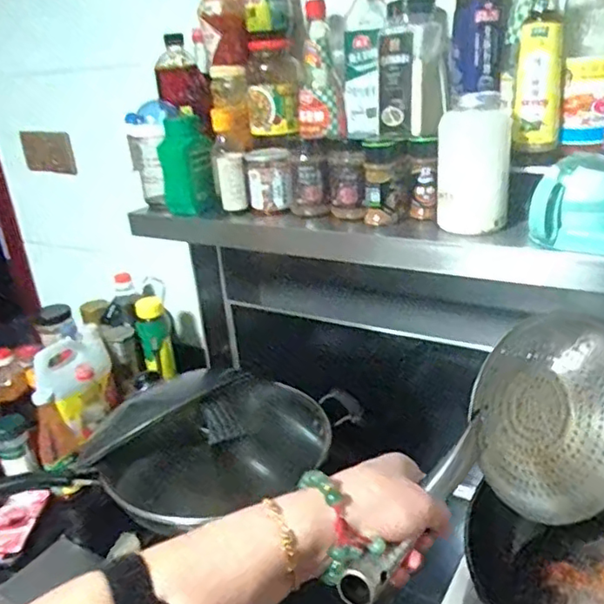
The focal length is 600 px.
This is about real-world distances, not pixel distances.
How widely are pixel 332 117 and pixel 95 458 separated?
1.932ft

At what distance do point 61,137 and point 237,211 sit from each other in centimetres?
59.5

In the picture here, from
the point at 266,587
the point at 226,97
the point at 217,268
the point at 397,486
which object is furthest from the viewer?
the point at 217,268

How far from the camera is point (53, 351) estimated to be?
1.083m

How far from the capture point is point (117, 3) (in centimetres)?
116.1

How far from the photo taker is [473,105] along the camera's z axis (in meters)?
0.646

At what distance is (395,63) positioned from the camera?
2.528 feet

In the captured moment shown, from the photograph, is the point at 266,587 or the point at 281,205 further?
the point at 281,205

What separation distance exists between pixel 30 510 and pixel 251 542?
0.814 meters

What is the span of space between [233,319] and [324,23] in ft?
1.718

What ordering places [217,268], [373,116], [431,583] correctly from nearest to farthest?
[431,583] → [373,116] → [217,268]

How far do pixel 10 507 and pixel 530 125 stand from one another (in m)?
0.980

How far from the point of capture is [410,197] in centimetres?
76.2

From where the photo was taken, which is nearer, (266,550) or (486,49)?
(266,550)

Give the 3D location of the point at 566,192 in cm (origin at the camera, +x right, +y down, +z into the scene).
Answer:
(27.4, -11.3, 62.1)

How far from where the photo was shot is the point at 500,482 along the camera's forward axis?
595mm

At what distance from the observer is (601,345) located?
64.3 cm

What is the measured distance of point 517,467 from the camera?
621mm

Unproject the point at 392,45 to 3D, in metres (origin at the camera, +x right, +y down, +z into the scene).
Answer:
(0.116, -0.330, 0.770)

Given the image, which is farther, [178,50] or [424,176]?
[178,50]

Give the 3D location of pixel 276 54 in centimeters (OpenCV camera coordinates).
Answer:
(-3.8, -36.3, 87.7)

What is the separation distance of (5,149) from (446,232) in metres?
0.978

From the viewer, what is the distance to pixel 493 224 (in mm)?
683
